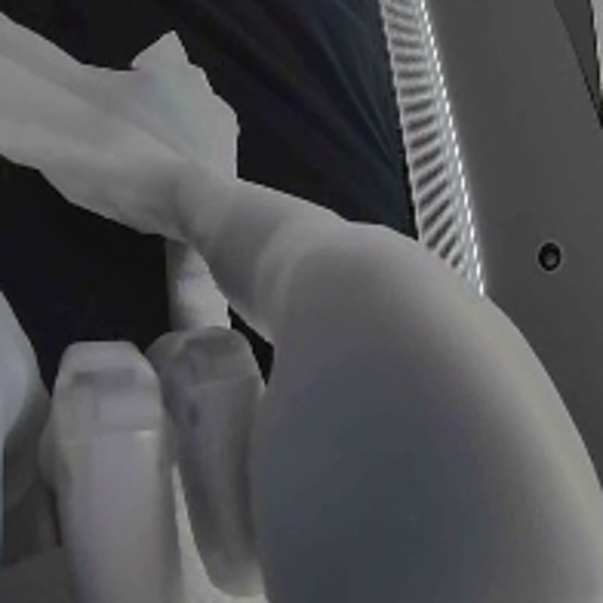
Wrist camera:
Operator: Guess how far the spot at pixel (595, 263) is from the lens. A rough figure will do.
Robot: 110 cm
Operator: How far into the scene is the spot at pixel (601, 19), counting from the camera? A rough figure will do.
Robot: 36 cm
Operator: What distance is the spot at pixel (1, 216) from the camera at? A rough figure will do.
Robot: 48 cm
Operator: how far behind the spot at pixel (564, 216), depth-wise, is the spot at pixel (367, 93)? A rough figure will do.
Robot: 35 cm
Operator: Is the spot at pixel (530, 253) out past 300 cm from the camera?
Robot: No
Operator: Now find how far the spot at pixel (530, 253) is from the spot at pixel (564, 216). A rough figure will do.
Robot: 15 cm
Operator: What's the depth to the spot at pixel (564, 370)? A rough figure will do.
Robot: 112 cm
